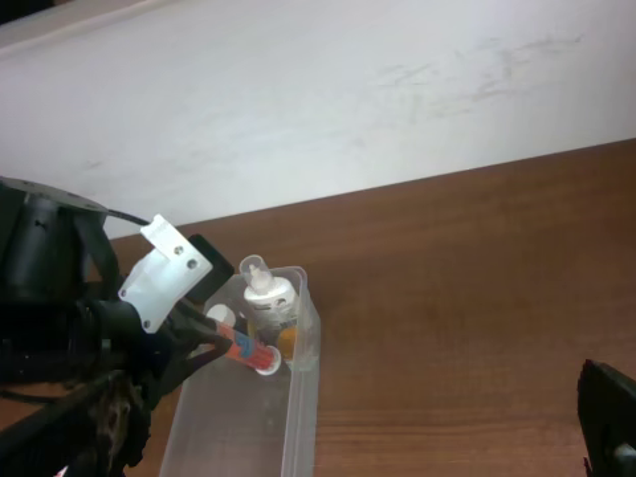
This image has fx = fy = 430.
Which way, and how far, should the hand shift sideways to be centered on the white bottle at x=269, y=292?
86 mm left

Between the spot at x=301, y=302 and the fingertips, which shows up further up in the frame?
the spot at x=301, y=302

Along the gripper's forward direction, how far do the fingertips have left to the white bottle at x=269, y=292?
~378 mm

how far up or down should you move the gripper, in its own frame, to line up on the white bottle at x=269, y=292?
208 mm down

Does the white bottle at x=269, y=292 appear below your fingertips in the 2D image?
no

